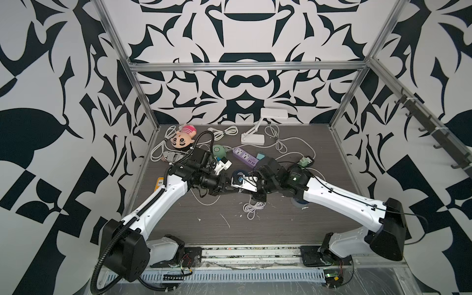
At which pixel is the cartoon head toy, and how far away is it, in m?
(185, 134), 1.068 m
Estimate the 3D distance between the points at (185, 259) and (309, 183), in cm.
58.1
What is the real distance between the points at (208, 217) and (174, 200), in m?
0.40
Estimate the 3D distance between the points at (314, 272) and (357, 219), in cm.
41.8
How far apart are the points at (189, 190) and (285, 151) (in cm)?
67.8
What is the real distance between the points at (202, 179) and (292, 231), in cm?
49.0
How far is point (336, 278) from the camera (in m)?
0.71
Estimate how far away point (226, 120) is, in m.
1.24
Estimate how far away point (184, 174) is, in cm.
55.9
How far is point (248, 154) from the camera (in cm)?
104.0
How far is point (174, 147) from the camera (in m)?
1.05
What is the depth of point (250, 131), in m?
1.09
